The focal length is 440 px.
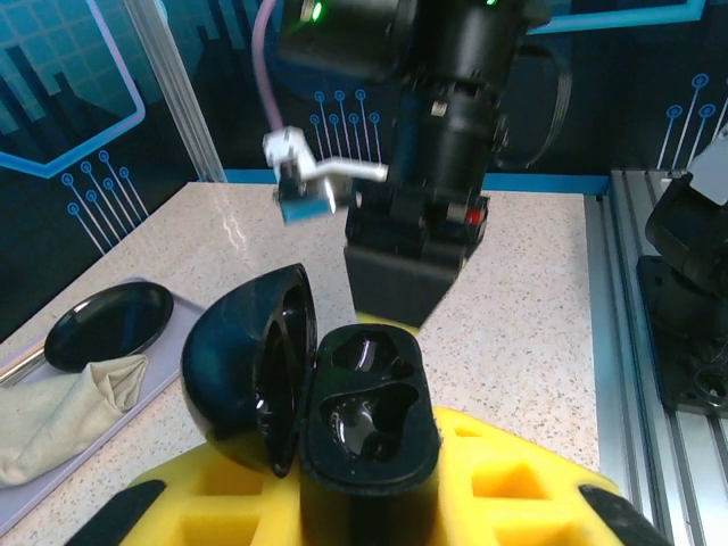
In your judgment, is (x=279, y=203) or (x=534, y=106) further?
(x=534, y=106)

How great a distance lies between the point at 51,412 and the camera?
17.59 inches

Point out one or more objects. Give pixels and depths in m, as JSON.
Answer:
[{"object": "open black case", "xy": [365, 423], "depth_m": 0.070}]

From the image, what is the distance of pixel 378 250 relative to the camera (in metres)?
0.23

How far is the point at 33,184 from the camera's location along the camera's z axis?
1.969 ft

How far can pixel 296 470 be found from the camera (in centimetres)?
6.3

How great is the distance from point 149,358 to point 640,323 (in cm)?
52.9

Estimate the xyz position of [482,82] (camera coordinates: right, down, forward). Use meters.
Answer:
(0.060, -0.096, 0.223)

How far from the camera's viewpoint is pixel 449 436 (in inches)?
2.86

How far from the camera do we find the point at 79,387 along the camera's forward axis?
41.6 cm

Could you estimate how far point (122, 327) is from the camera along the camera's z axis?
539mm

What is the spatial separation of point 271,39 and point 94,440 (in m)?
0.61

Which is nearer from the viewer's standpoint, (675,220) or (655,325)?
(675,220)

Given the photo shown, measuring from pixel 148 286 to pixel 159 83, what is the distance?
16.19 inches

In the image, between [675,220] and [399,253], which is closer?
[399,253]

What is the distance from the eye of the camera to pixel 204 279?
0.61m

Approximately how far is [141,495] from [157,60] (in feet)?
2.83

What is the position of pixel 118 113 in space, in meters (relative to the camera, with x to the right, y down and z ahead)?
(-0.397, -0.258, 0.710)
